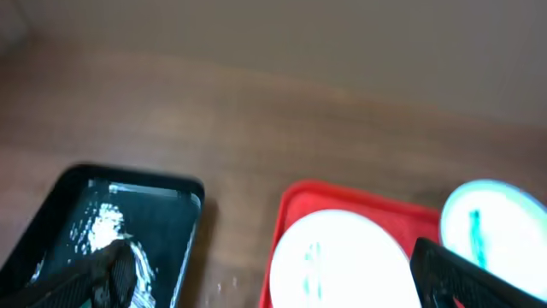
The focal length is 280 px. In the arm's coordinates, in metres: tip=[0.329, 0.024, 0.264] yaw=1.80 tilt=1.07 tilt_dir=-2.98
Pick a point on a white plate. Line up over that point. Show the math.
White plate: at (343, 262)
Where the gripper would land: below the picture
Offset right in the picture ~ 0.127 m
Offset up in the picture ~ 0.069 m
Picture right, in the arm's axes = (cos(yaw), sin(yaw)) = (cos(1.80), sin(1.80)) = (-0.227, 0.974)
Picture up, in the arm's axes = (-sin(yaw), cos(yaw)) = (-0.974, -0.227)
Move = offset right * picture right + offset up * picture up = 0.127 * (-0.227, 0.974) + 0.069 * (-0.974, -0.227) = (-0.096, 0.108) m
Target = tip + move = (0.329, 0.024) + (-0.096, 0.108) = (0.233, 0.132) m
Distance to move = sqrt((-0.096)**2 + 0.108**2) = 0.144 m
Lined up already (within 0.02 m)? 0.144 >= 0.02, so no
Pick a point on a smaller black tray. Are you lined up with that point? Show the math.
Smaller black tray: at (112, 231)
Where the gripper would land: below the picture
Offset right in the picture ~ -0.173 m
Offset up in the picture ~ 0.094 m
Picture right, in the arm's axes = (cos(yaw), sin(yaw)) = (cos(1.80), sin(1.80)) = (-0.227, 0.974)
Picture up, in the arm's axes = (-sin(yaw), cos(yaw)) = (-0.974, -0.227)
Move = offset right * picture right + offset up * picture up = -0.173 * (-0.227, 0.974) + 0.094 * (-0.974, -0.227) = (-0.052, -0.190) m
Target = tip + move = (0.329, 0.024) + (-0.052, -0.190) = (0.277, -0.166) m
Distance to move = sqrt((-0.052)**2 + (-0.190)**2) = 0.197 m
Lined up (within 0.02 m)? 0.197 >= 0.02, so no
